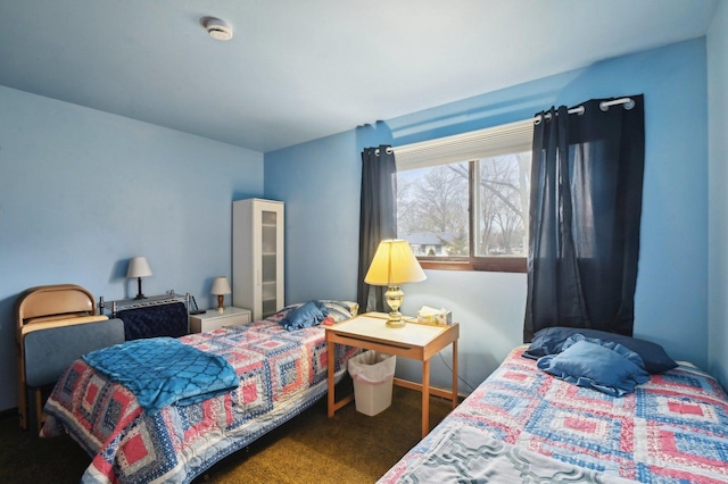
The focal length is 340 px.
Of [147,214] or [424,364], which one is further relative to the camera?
[147,214]

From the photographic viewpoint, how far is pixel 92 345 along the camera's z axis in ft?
8.15

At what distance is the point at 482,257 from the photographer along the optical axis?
8.93ft

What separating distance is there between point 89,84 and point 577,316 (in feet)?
12.3

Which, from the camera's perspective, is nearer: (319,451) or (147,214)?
(319,451)

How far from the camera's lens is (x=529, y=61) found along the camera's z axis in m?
2.20

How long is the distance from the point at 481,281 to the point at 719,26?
190 centimetres

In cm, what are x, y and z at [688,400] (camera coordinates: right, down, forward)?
(144, 70, 151)

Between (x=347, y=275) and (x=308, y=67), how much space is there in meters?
1.97

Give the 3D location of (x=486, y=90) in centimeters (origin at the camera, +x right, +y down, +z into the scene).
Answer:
(94, -117, 261)

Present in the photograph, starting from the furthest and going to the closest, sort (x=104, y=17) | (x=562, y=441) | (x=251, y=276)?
(x=251, y=276) → (x=104, y=17) → (x=562, y=441)

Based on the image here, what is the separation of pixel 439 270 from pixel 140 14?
100 inches

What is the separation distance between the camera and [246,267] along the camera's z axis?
3764mm

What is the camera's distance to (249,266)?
12.2ft

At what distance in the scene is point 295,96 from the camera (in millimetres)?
2662

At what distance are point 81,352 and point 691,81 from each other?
4293 mm

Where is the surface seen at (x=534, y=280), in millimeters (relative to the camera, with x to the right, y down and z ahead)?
(1177, 264, 2357)

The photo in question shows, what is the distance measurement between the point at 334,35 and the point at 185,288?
284 centimetres

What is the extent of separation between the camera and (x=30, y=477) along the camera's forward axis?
1.87m

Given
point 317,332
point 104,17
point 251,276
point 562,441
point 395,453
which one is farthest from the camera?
point 251,276

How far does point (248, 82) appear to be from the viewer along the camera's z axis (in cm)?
242

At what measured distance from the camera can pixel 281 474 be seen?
75.1 inches

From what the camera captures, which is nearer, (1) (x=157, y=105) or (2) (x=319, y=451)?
(2) (x=319, y=451)
